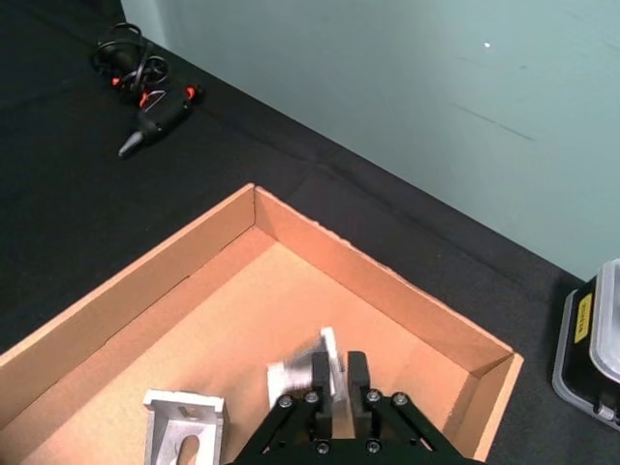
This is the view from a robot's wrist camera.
The z-distance from the camera to point (249,46) is 77 cm.
The camera sees the box floor located at (253,321) at a depth of 24 cm.
The camera is separated from point (464,101) by 55 cm.
From where the picture was taken, point (76,195) is about 30 cm away.
Of point (492,15) and point (147,155), the camera is farther from point (492,15).
Between point (569,202) and point (216,264), the one that comes first in depth is point (216,264).
Point (464,101) lies at a distance from the box floor located at (253,321) of about 47 cm.
Point (76,195) and point (492,15) sit about 51 cm from each other.
